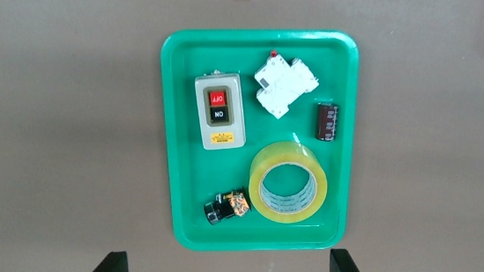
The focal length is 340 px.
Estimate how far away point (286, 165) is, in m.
0.523
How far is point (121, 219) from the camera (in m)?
0.544
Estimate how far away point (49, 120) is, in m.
0.497
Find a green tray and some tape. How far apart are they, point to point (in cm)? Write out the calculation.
Green tray: at (201, 172), depth ≈ 52.2 cm
Tape: at (287, 209), depth ≈ 49.8 cm
Difference across the image ≈ 13.9 cm
Depth difference = 52.2 − 49.8 = 2.4 cm
Straight-line distance = √(difference across the image² + depth difference²) = √(13.9² + 2.4²) = 14.1 cm
